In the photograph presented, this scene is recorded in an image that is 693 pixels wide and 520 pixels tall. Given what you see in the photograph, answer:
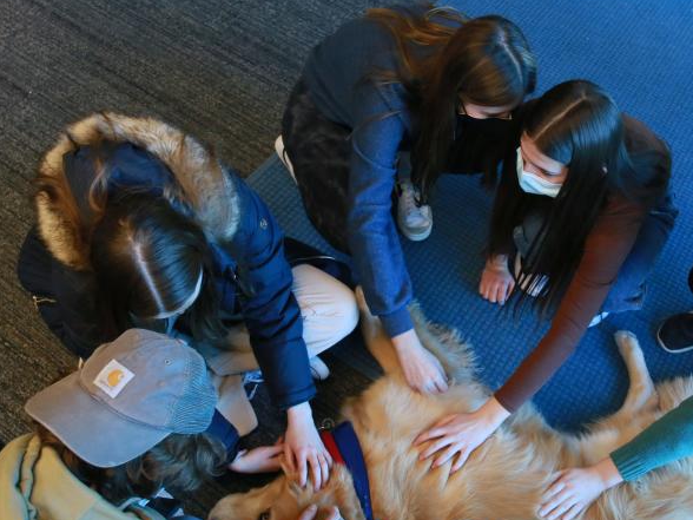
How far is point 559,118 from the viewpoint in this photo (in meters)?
1.20

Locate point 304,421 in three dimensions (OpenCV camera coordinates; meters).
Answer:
(-0.10, 0.40, 1.56)

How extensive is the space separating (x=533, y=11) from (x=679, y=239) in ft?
3.59

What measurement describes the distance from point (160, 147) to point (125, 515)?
0.66 metres

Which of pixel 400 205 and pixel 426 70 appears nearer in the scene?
pixel 426 70

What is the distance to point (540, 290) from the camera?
5.57ft

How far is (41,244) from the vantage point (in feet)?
4.63

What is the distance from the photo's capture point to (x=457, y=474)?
4.88 feet

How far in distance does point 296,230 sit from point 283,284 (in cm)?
58

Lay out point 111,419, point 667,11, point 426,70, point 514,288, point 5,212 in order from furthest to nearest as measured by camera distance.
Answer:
point 667,11
point 5,212
point 514,288
point 426,70
point 111,419

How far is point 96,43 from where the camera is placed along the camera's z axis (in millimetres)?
2480

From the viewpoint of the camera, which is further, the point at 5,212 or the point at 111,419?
the point at 5,212

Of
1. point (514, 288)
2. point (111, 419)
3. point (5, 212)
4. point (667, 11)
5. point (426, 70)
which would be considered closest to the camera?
point (111, 419)

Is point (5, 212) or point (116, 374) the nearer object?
point (116, 374)

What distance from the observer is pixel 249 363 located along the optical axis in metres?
1.71

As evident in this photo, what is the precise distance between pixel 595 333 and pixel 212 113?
4.91 ft

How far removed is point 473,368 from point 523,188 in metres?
0.61

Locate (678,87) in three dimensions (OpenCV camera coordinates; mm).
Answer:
(1234, -639, 2294)

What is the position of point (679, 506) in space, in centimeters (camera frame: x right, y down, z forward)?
(77, 57, 139)

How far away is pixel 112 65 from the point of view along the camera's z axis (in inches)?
95.3

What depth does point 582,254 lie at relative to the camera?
1.46 metres

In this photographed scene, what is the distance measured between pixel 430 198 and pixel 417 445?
0.82 m

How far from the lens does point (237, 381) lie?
67.3 inches
